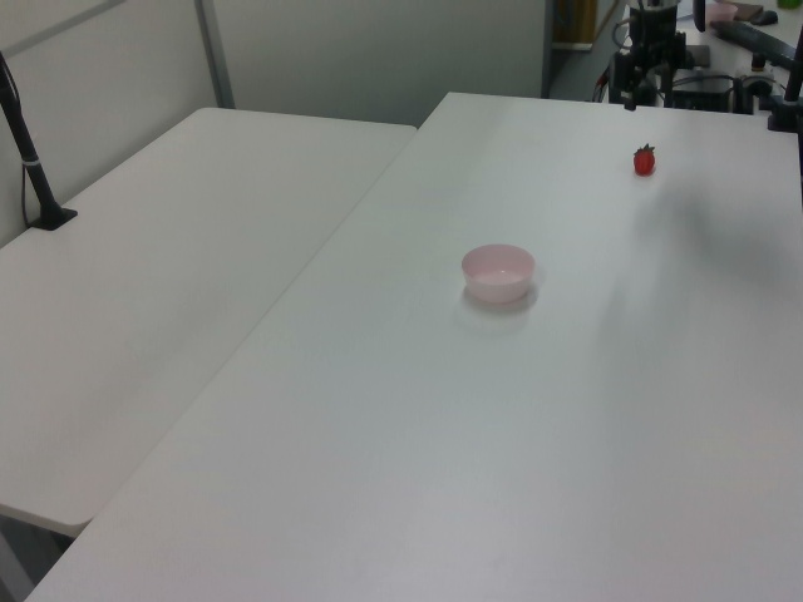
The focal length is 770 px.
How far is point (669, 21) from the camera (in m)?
1.230
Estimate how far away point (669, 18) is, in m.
1.226
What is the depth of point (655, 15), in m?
1.220
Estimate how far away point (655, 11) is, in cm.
124.1
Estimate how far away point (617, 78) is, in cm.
128.7
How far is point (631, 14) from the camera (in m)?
1.250
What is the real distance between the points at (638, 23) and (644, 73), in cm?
8.3
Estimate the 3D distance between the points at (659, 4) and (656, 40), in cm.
6.0
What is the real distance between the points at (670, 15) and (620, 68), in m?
0.108
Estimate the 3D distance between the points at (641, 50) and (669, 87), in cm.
11.8
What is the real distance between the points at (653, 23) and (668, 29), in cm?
2.9
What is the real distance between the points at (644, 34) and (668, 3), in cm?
5.9
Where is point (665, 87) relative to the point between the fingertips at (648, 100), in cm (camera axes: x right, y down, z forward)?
3.4, -2.7, 0.9
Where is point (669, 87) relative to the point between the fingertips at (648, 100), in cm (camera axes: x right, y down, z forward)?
3.8, -2.5, 0.1
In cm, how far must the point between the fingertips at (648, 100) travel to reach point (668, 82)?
4.8
